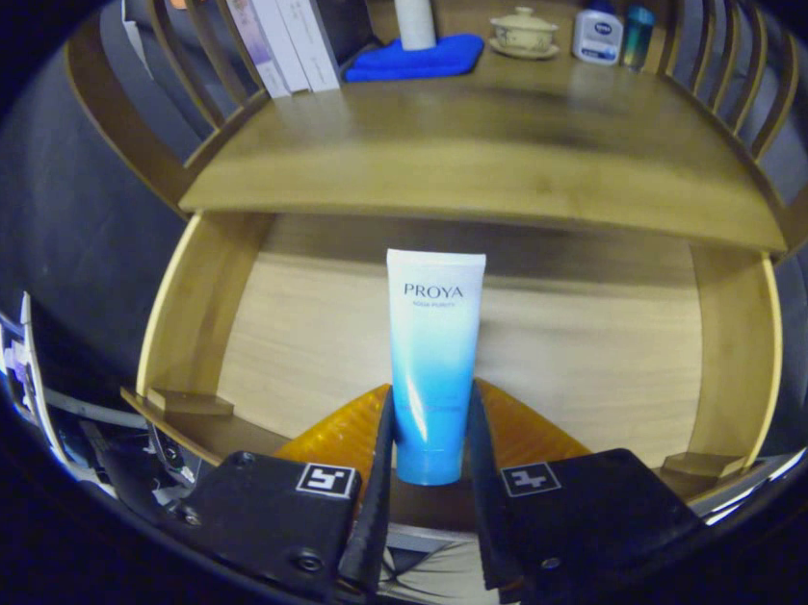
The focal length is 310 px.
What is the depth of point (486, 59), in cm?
29.2
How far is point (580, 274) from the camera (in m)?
0.276
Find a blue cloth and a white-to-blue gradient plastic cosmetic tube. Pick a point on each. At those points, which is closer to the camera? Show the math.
Blue cloth: at (392, 63), depth ≈ 26.3 cm
White-to-blue gradient plastic cosmetic tube: at (434, 277), depth ≈ 11.5 cm
Comparison: 11.5 < 26.3
Closer: white-to-blue gradient plastic cosmetic tube
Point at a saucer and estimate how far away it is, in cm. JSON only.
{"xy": [525, 54], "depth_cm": 26.9}
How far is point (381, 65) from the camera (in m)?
0.264
